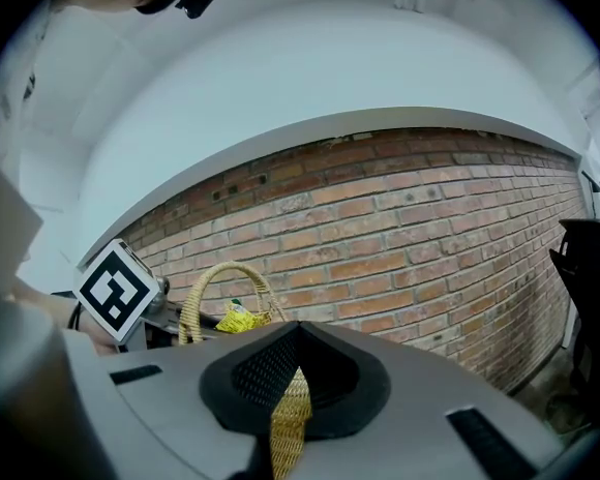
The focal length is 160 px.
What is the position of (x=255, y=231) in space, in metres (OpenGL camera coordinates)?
(-0.147, 0.029, -0.501)

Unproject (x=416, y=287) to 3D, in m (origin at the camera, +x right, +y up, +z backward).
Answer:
(0.344, -0.138, -0.388)

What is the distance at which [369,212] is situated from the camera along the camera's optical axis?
43.8 cm

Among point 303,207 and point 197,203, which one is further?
point 197,203

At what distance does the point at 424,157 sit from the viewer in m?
0.415

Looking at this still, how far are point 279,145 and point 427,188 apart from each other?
0.488 meters

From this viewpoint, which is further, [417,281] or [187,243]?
[187,243]

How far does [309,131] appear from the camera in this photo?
15.74 inches

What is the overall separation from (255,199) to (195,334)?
0.468m

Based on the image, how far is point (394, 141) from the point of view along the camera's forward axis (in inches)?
17.30

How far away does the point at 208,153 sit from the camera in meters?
0.401

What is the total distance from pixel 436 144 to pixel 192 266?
102.2cm

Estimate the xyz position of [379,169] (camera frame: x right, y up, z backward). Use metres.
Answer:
(0.251, 0.227, -0.443)

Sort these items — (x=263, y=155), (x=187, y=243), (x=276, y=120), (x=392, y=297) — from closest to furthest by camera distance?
(x=276, y=120) → (x=392, y=297) → (x=263, y=155) → (x=187, y=243)

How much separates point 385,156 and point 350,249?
13.05 inches

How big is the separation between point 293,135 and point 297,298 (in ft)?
1.578

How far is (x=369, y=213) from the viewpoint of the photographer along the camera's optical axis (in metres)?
0.439

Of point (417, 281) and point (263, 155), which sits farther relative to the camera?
point (263, 155)

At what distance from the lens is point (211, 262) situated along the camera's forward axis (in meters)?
0.524

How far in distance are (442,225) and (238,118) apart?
2.327ft

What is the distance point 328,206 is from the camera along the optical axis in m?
0.464

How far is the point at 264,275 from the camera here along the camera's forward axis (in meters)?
0.482

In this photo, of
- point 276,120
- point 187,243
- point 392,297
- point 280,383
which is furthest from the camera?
point 187,243
